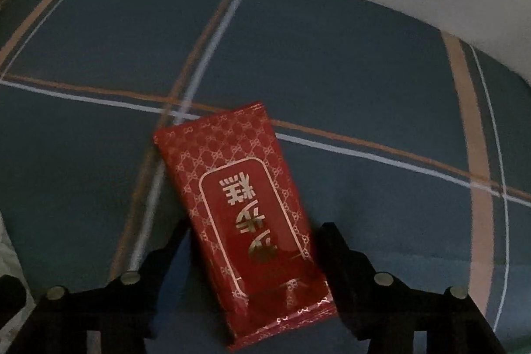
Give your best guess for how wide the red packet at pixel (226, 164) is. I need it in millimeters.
Just about 46mm.
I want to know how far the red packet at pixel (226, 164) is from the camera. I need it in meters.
About 0.121m from the camera.
